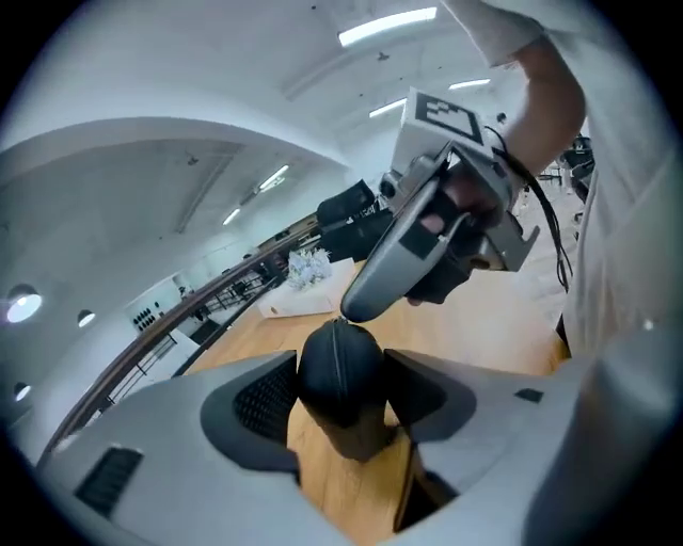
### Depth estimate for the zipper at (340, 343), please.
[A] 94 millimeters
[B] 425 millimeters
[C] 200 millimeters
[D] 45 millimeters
[A]

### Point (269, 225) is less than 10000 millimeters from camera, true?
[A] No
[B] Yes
[B]

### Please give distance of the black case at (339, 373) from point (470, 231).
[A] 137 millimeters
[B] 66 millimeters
[A]

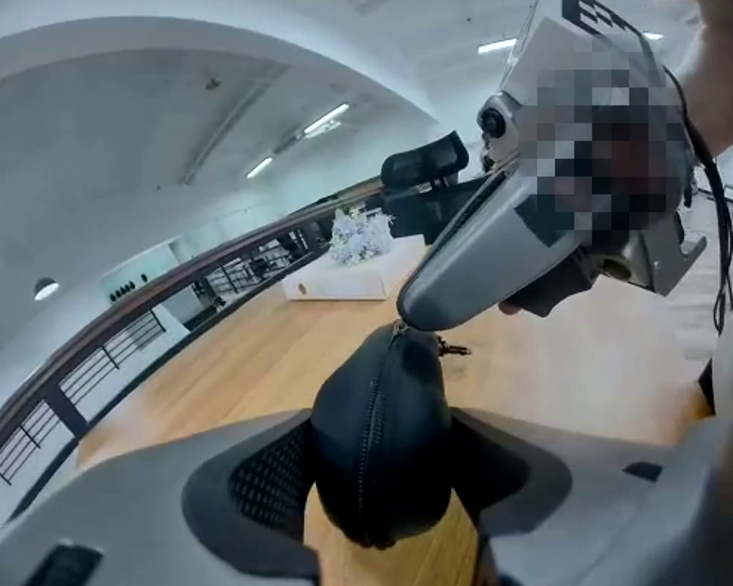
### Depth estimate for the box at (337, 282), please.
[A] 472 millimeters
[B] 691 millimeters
[A]

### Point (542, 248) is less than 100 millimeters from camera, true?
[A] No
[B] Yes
[B]

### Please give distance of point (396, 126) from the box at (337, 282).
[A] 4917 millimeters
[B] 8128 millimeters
[A]

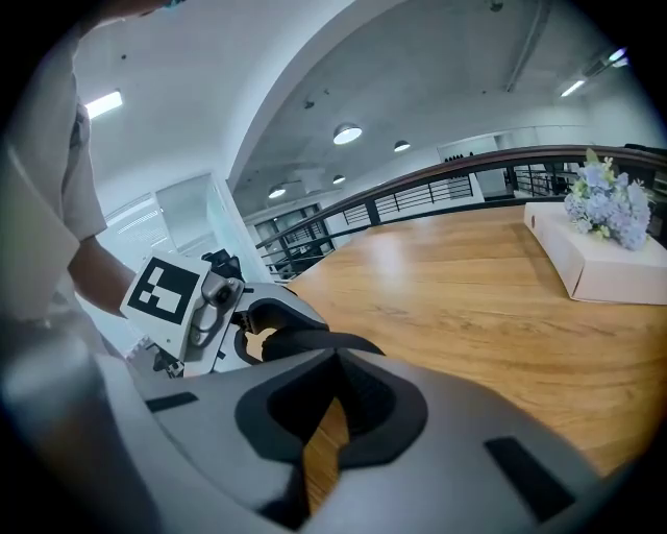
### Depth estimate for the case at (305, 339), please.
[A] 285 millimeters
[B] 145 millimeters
[B]

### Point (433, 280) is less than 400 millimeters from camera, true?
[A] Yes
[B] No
[A]

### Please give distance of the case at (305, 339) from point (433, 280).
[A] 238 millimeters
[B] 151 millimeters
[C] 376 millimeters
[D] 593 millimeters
[A]

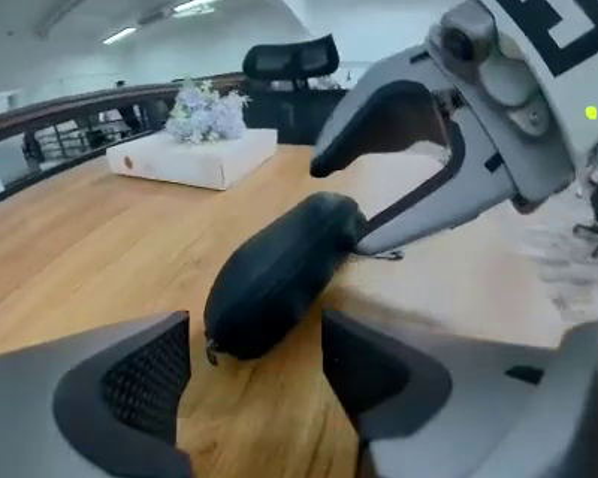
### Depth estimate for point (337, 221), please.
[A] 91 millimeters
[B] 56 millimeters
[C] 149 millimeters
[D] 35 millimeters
[C]

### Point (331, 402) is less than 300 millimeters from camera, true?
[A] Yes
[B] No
[A]

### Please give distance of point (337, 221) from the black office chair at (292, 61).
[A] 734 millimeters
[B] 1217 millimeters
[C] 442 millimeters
[A]

